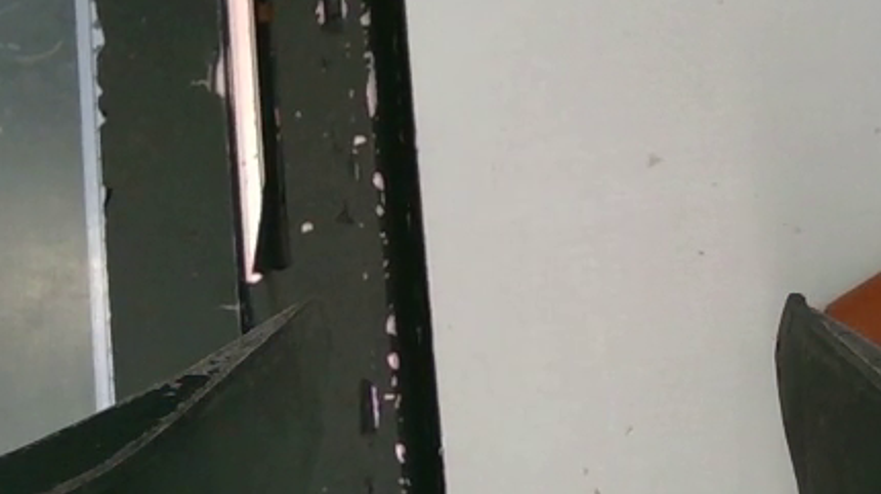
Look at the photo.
Operator: What is the Euclidean distance from the gripper fingertips to the black base rail at (302, 142)? (in cm) A rough figure will do. Just the number.
Robot: 22
